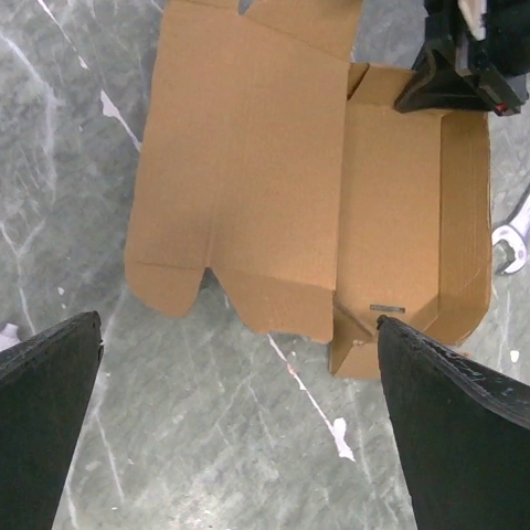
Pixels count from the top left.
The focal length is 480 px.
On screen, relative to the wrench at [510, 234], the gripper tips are lower.
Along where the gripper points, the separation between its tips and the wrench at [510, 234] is 21 centimeters.
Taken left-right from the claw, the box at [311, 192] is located 4 centimeters to the right.
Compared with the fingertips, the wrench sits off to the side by 23 centimeters to the right.
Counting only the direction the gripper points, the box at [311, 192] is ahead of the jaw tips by 16 centimeters.
